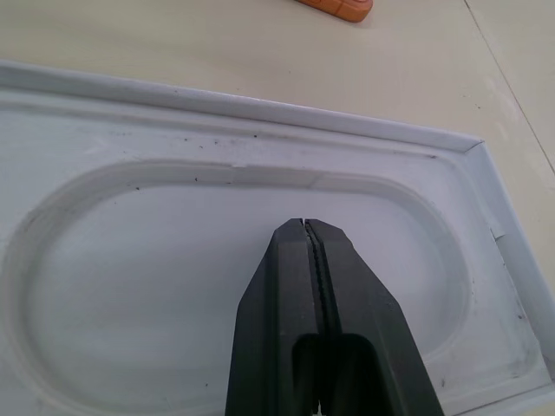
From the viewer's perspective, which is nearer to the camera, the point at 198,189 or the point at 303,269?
the point at 303,269

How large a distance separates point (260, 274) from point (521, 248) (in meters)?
0.11

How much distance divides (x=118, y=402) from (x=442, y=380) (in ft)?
0.29

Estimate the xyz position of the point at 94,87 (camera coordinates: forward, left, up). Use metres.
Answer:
(0.089, 0.047, 0.032)

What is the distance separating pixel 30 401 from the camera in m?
0.07

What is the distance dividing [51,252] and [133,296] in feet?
0.07

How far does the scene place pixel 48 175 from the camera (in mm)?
82

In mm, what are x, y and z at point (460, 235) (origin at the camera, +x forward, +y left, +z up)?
(127, -70, -10)

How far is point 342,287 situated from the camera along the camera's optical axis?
0.213 feet

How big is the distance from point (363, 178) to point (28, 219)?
98 mm

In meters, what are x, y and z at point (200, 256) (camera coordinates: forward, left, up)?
(0.092, 0.019, -0.013)

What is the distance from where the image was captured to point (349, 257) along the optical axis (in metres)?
0.07

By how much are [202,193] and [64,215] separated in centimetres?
3.5

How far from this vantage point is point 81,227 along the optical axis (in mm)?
84

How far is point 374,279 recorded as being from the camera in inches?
2.69

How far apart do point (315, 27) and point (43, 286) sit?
0.491 feet

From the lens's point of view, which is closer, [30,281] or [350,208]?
[30,281]

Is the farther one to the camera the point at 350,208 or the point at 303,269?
the point at 350,208

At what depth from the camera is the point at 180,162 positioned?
96 mm

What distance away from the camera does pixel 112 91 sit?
0.09m

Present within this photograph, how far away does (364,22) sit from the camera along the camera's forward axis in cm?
17.7
